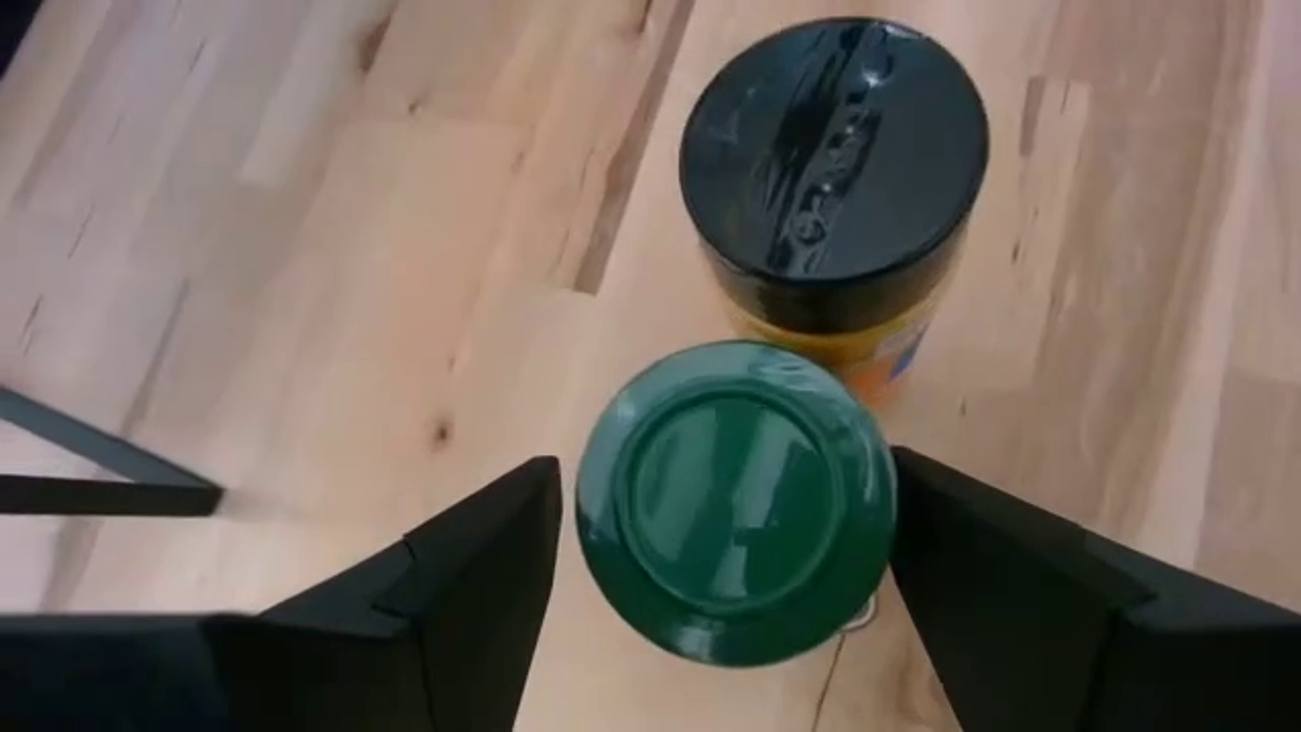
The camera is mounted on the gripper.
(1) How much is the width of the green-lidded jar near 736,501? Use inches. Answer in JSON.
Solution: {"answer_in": 1.7}
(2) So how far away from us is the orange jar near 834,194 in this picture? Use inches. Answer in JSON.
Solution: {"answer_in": 3.7}
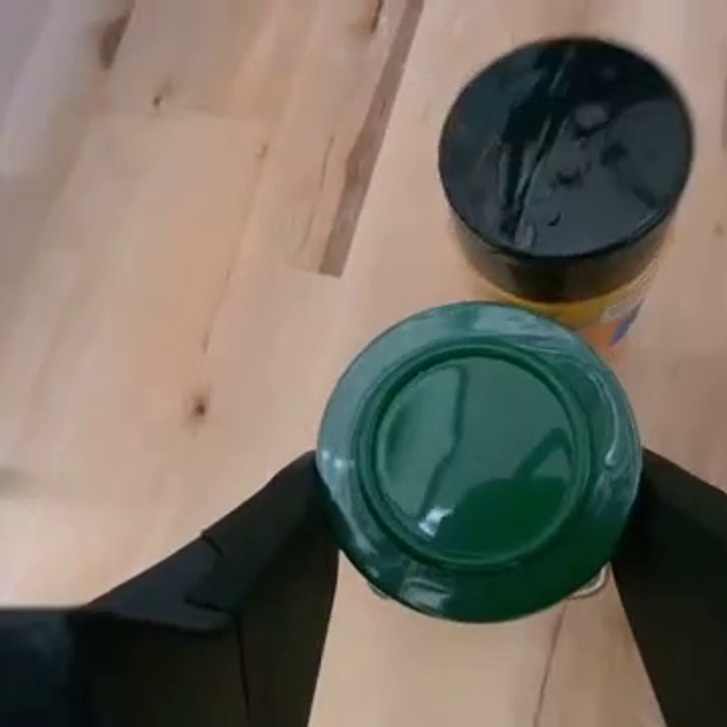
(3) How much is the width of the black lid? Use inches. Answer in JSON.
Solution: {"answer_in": 1.7}
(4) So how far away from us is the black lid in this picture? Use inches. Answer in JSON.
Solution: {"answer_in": 4.5}
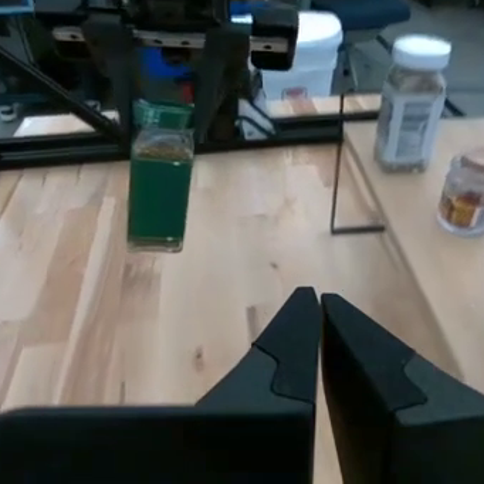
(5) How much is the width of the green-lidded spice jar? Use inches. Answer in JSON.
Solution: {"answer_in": 1.6}
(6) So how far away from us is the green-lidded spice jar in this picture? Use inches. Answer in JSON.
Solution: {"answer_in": 12.7}
